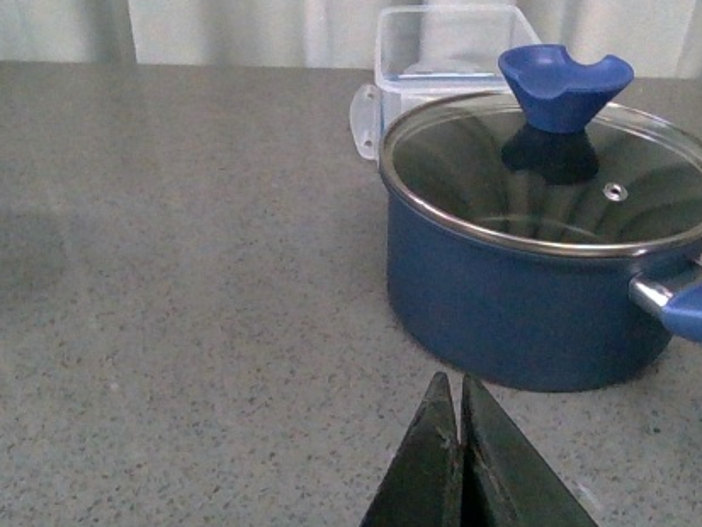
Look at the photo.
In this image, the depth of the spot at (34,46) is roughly 73.4 centimetres.
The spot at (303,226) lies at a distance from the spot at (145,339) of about 13.6 centimetres.
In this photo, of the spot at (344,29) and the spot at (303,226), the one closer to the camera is the spot at (303,226).
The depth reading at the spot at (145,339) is 36.3 centimetres.
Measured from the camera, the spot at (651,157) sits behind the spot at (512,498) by 25.6 centimetres.
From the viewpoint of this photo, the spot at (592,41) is 68.3 centimetres away.
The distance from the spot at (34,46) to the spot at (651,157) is 66.2 centimetres.
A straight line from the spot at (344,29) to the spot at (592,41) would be 25.8 centimetres long.
